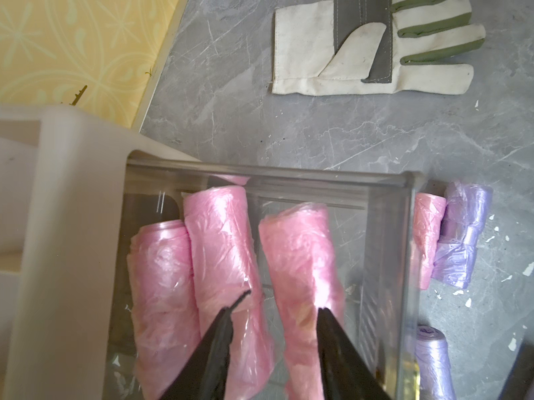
Query: Which way, left or right in the image, would the stored lilac roll at (468,197) be shoved if the pink roll at (216,218) were pushed straight into it?
[A] right [B] left
Result: [A]
Query: Want the stored lilac roll at (468,197) closer to the image centre? Push it from which side, right or left?
[A] left [B] right
Result: [B]
Query: Does the stored lilac roll at (468,197) miss out on being the more distant of it and the pink roll at (216,218) from the lens?
[A] no [B] yes
Result: [A]
